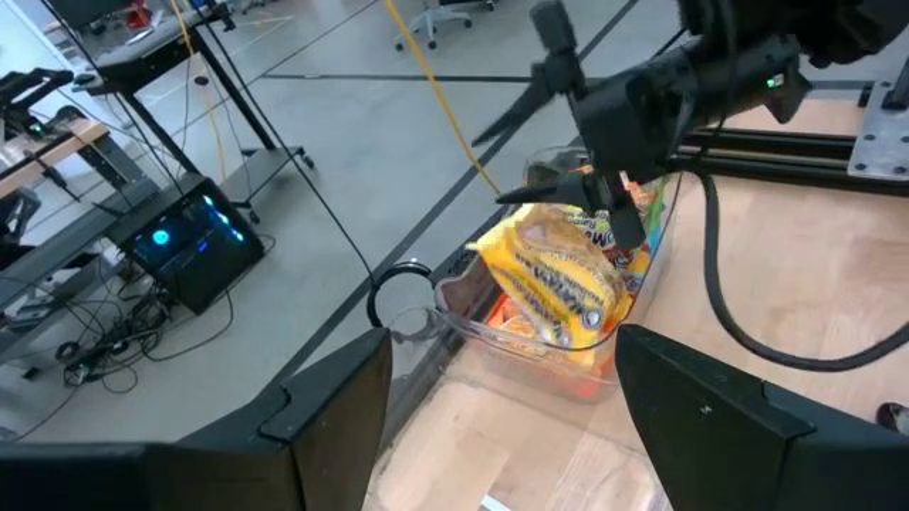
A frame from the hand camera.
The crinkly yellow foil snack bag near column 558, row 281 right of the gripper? Yes.
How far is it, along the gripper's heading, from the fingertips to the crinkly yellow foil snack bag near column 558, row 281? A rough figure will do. 27cm.
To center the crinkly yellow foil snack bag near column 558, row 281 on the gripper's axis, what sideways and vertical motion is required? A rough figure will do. Right 8cm, down 10cm.
